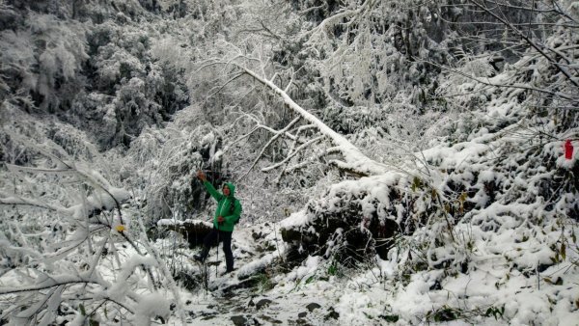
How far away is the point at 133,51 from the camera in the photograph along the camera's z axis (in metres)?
16.4

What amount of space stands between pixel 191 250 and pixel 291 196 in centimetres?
268

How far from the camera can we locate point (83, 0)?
1581 cm

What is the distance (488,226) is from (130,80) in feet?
48.9

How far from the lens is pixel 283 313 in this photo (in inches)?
141

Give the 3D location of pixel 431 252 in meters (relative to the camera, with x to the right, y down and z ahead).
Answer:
(1.29, 0.81, 3.32)

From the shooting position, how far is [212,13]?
1359 centimetres

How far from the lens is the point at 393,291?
3406 millimetres

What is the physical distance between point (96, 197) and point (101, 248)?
0.27 metres

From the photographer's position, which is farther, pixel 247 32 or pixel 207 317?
pixel 247 32

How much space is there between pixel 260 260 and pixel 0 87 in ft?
36.6

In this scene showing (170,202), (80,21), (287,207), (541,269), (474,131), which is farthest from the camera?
(80,21)

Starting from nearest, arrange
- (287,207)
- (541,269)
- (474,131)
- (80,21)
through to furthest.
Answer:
(541,269) < (474,131) < (287,207) < (80,21)

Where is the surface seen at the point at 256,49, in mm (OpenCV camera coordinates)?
(-880, -2998, 9688)

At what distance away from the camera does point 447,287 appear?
10.1 ft

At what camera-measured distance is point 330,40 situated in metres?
8.47

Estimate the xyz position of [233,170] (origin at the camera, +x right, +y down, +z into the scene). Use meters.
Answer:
(-1.48, 0.19, 9.61)

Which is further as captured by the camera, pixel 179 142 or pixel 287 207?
pixel 179 142

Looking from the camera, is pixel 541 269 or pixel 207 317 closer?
pixel 541 269

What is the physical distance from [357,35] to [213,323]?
6.45 meters

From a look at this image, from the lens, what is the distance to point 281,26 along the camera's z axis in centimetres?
1079

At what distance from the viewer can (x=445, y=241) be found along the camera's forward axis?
3.27 meters

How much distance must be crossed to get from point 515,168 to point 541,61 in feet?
3.52
